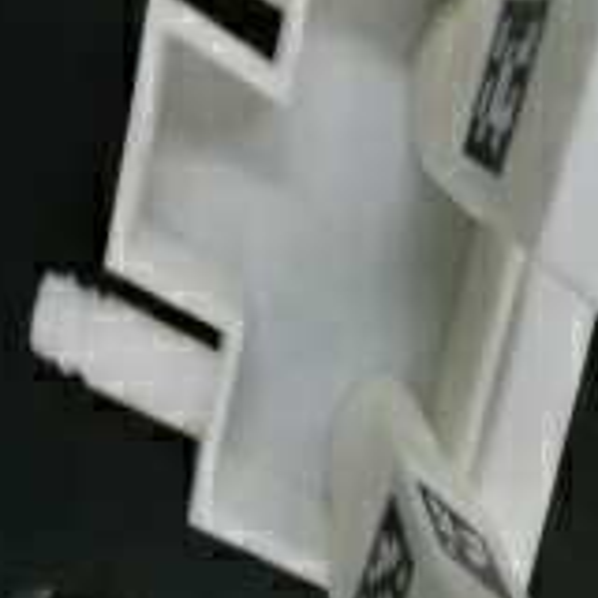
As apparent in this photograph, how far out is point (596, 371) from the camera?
193 mm

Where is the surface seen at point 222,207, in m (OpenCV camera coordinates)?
(-0.022, -0.015, 0.173)

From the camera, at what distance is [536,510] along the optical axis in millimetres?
165

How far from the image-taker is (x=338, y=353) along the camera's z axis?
0.601 feet

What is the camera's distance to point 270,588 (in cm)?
19.3

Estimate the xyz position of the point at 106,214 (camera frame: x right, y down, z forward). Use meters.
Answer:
(-0.054, -0.013, 0.172)

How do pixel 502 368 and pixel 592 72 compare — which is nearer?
pixel 592 72

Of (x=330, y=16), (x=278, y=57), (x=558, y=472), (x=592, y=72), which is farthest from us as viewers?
(x=558, y=472)

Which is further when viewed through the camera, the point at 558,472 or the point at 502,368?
the point at 558,472

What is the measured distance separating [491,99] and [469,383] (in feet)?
0.195

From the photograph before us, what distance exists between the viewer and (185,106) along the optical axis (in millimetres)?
168

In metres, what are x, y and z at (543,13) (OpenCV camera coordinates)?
(0.045, -0.029, 0.106)

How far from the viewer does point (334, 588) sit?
0.507 feet

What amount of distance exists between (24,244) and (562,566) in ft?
0.600

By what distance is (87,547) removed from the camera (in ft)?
0.610

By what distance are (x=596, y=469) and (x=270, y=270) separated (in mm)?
119

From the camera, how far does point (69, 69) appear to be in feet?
0.545

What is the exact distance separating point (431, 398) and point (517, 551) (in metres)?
0.037

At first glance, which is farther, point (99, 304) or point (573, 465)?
point (573, 465)

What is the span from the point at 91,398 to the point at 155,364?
0.029 meters

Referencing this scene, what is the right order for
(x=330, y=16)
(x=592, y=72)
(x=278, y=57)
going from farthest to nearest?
(x=330, y=16), (x=278, y=57), (x=592, y=72)

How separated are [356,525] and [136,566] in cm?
7.6

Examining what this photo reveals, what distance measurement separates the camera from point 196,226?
173 mm
